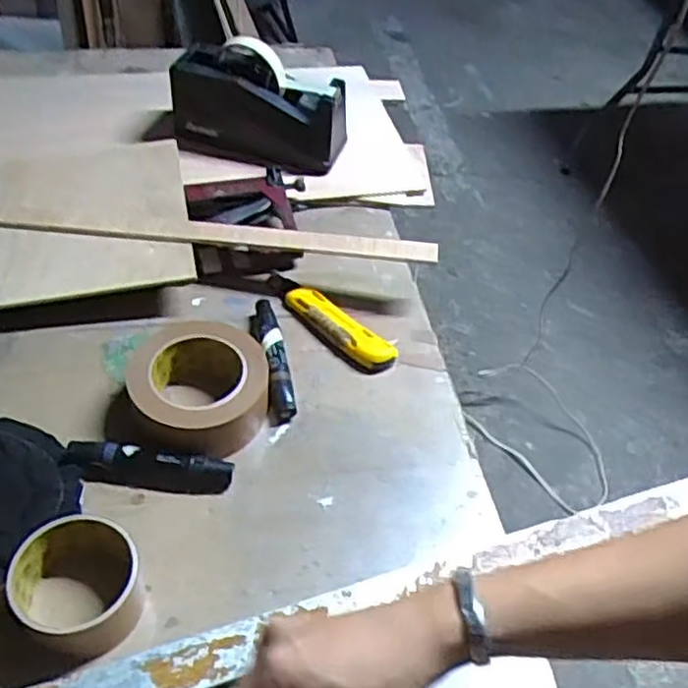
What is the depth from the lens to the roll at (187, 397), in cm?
61.4
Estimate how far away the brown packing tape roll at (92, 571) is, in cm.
48.9
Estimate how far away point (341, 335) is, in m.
0.69
